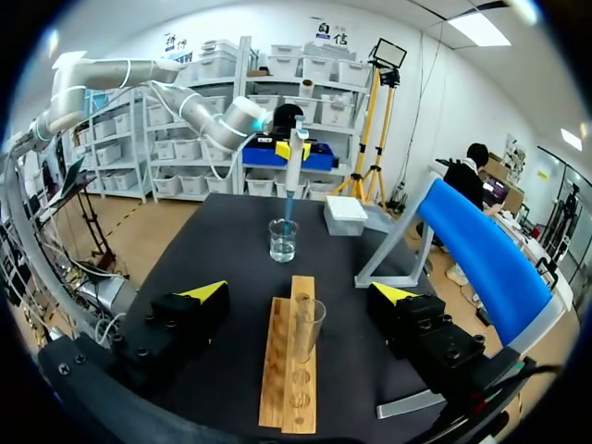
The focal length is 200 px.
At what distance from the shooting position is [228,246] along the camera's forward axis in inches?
18.49

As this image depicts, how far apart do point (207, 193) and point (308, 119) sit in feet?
4.433

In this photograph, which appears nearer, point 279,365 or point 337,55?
point 279,365

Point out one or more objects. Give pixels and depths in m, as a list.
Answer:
- rack (290, 371): 0.171 m
- tube (308, 328): 0.128 m

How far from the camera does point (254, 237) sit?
1.681 ft

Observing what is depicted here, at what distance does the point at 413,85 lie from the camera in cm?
172.8

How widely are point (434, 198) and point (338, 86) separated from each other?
1.594 m

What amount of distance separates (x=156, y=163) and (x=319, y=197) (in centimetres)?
193.5

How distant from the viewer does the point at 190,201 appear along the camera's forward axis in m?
2.118

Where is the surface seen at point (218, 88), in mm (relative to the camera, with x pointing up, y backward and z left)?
(1481, -1768, 942)

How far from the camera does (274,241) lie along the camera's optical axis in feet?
1.371

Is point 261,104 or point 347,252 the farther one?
point 261,104

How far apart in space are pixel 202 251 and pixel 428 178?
51.1cm

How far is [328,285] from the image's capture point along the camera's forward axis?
0.397m

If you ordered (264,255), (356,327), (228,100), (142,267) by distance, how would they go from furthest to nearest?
(228,100) > (142,267) > (264,255) > (356,327)

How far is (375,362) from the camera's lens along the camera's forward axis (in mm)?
243

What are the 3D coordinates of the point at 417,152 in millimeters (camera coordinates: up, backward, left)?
(863, -2191, -1588)

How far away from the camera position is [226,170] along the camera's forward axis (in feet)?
6.878
